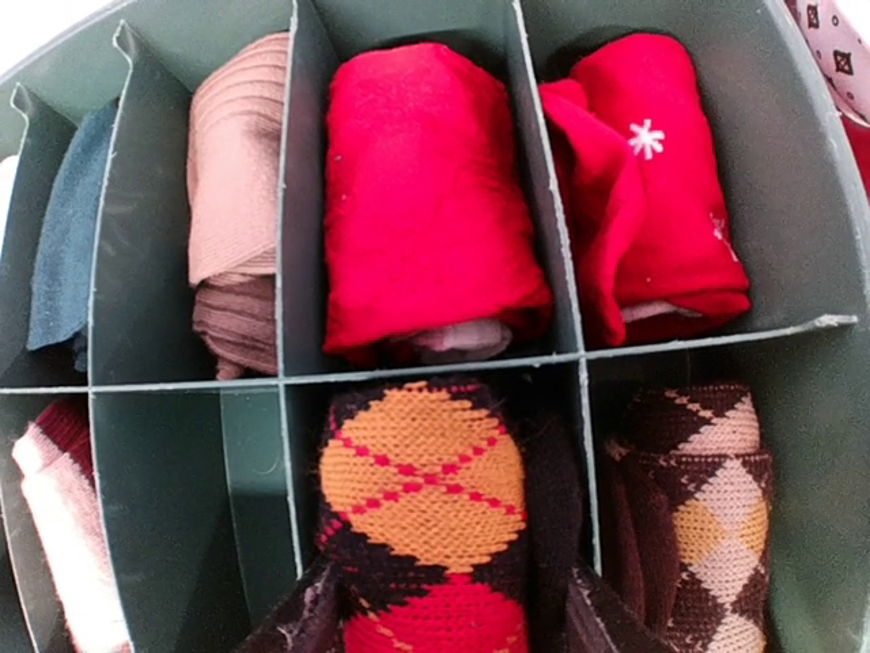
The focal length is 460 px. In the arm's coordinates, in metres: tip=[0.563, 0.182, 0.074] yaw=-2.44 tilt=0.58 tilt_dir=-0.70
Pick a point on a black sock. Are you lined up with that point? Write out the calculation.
Black sock: pixel (552, 497)
Where the gripper would land: (448, 571)
Offset right in the picture ≈ 0.022 m
Offset up in the picture ≈ 0.020 m
Picture right, in the arm's axes = (cos(yaw), sin(yaw)) = (cos(-2.44), sin(-2.44)) = (-0.764, -0.645)
Picture up, in the arm's axes = (-sin(yaw), cos(yaw)) = (0.645, -0.764)
Move = offset right × picture right + offset up × picture up = 0.022 × (-0.764, -0.645) + 0.020 × (0.645, -0.764) = (-0.004, -0.029) m
Target = tip + move = (0.563, 0.182) + (-0.004, -0.029) = (0.559, 0.153) m
Distance to move = √((-0.004)² + (-0.029)²) = 0.029 m
Lined up (within 0.02 m)? 0.029 ≥ 0.02, so no
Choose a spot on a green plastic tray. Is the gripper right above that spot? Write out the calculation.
Green plastic tray: pixel (176, 517)
Where the gripper would land: (448, 571)
Offset right in the picture ≈ -0.089 m
Offset up in the picture ≈ -0.001 m
Picture right, in the arm's axes = (cos(yaw), sin(yaw)) = (cos(-2.44), sin(-2.44)) = (-0.764, -0.645)
Picture up, in the arm's axes = (-sin(yaw), cos(yaw)) = (0.645, -0.764)
Move = offset right × picture right + offset up × picture up = -0.089 × (-0.764, -0.645) + (-0.001) × (0.645, -0.764) = (0.067, 0.058) m
Target = tip + move = (0.563, 0.182) + (0.067, 0.058) = (0.630, 0.240) m
Distance to move = √(0.067² + 0.058²) = 0.089 m
Lined up (within 0.02 m)? 0.089 ≥ 0.02, so no
